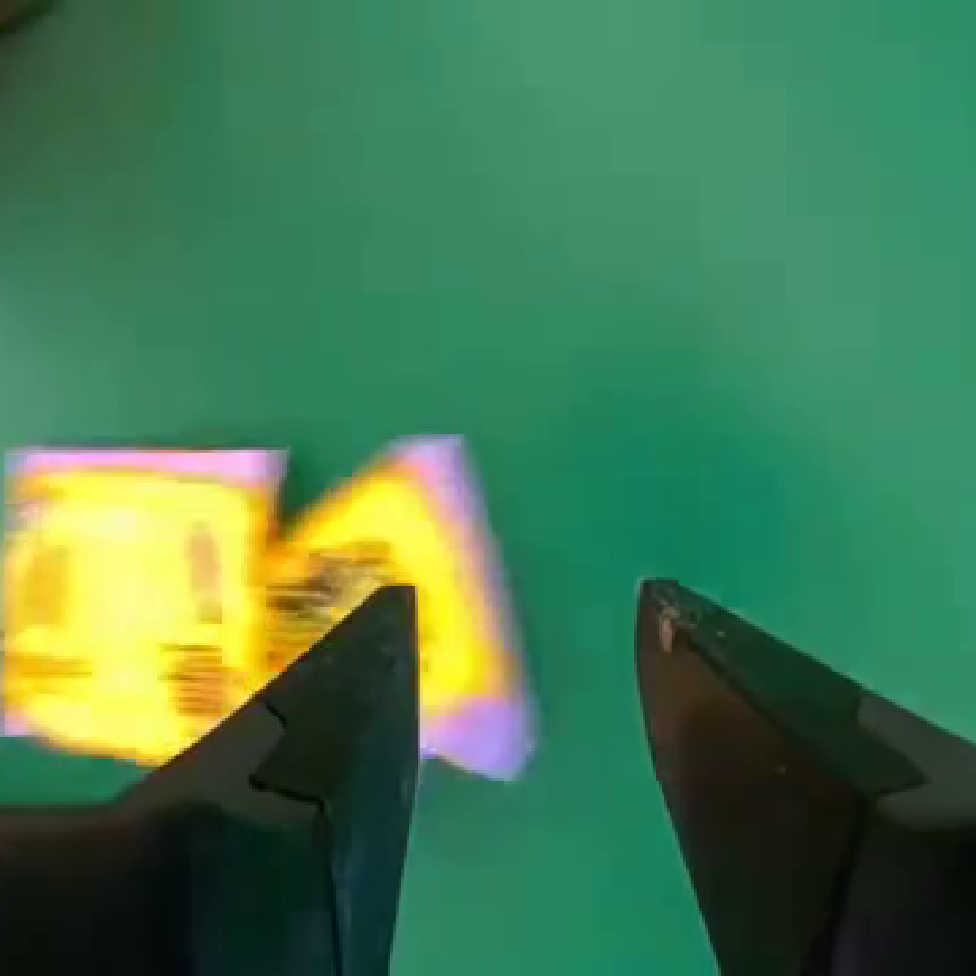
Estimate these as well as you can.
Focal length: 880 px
gripper advance to level with the yellow packet at 128,611: 9.6 centimeters
side offset the yellow packet at 128,611: Left 8.6 centimeters
